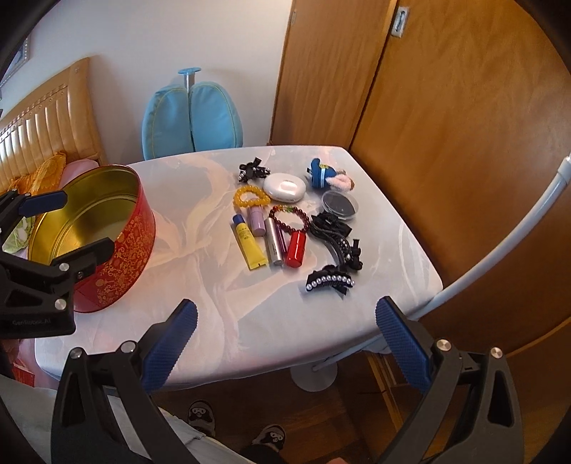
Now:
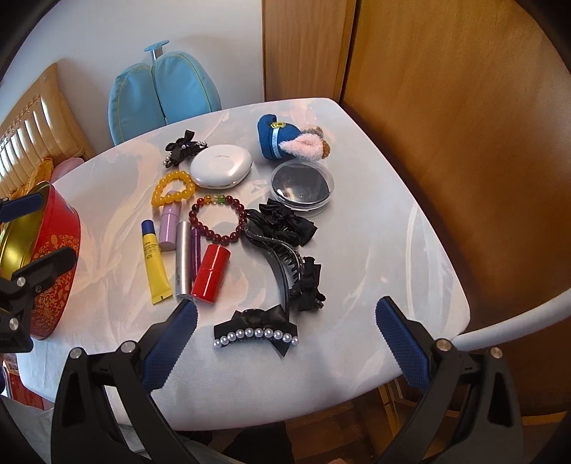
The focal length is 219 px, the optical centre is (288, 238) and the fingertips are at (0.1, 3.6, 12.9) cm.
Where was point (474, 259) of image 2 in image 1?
[441, 253]
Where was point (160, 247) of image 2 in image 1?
[252, 233]
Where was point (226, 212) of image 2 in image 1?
[293, 216]
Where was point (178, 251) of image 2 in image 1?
[269, 236]
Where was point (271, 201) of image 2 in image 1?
[325, 213]
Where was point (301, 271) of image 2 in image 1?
[351, 247]
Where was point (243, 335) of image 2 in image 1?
[325, 279]
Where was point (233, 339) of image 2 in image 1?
[319, 282]
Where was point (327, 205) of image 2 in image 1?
[353, 219]
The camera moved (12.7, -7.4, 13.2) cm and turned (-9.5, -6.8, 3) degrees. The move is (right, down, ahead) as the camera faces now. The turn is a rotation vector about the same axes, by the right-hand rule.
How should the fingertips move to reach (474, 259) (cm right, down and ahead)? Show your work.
In image 1: (441, 253)
Lens distortion: too large to triangulate
Depth ≈ 21.5 cm
Right of the camera ≈ 25.4 cm
Down from the camera ≈ 2.9 cm
From the fingertips = (right, down, depth) − fingertips = (25.4, 2.9, 21.5) − (0.1, 3.6, 12.9) = (25.3, -0.7, 8.6) cm
If I closed now, would that point be between the fingertips? no
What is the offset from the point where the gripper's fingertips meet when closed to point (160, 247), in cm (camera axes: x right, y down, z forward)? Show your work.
In image 1: (252, 233)
Lens distortion: too large to triangulate
Depth ≈ 21.4 cm
Right of the camera ≈ -14.2 cm
Down from the camera ≈ 1.1 cm
From the fingertips = (right, down, depth) − fingertips = (-14.2, 1.1, 21.4) − (0.1, 3.6, 12.9) = (-14.3, -2.5, 8.5) cm
If I closed now, would that point be between the fingertips? no
